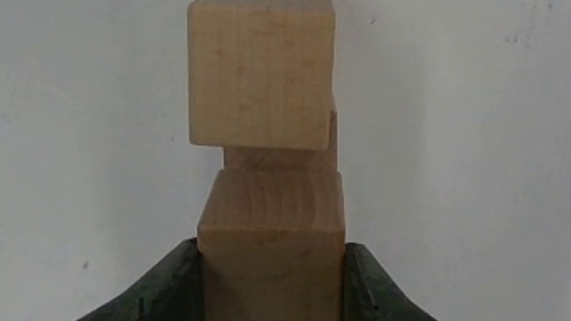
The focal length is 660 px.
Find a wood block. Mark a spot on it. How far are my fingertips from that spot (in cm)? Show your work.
Where the fingertips would meet: pixel (273, 255), depth ≈ 14.9 cm
Wood block: pixel (271, 228), depth ≈ 13.3 cm
Forward = object depth − fingertip depth = 13.3 − 14.9 = -1.6 cm
Right of the fingertips ≈ 0.0 cm
Down from the fingertips ≈ -0.8 cm
Distance = √(forward² + right² + down²) = √((-1.6)² + 0.0² + (-0.8)²) = 1.8 cm
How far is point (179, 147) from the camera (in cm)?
28.2
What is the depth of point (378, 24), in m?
0.263
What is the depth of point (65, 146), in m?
0.281
